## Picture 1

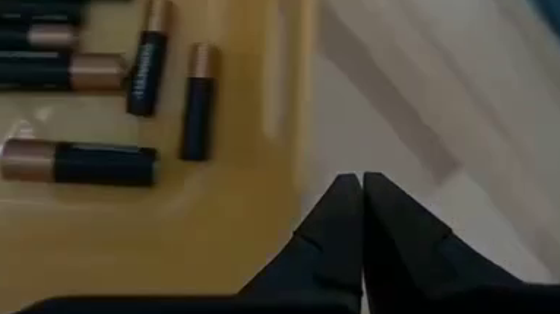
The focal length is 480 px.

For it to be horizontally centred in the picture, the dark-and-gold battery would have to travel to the right.
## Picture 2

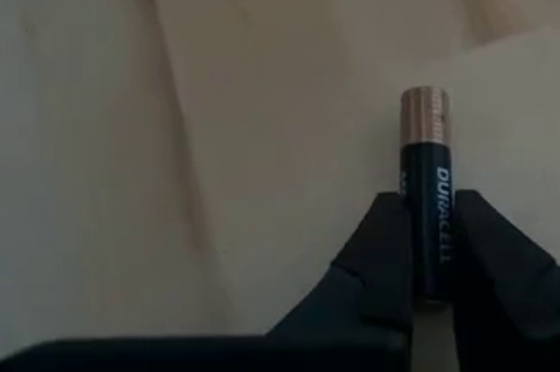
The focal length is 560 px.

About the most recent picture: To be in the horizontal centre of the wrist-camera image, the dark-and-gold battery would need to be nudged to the left.
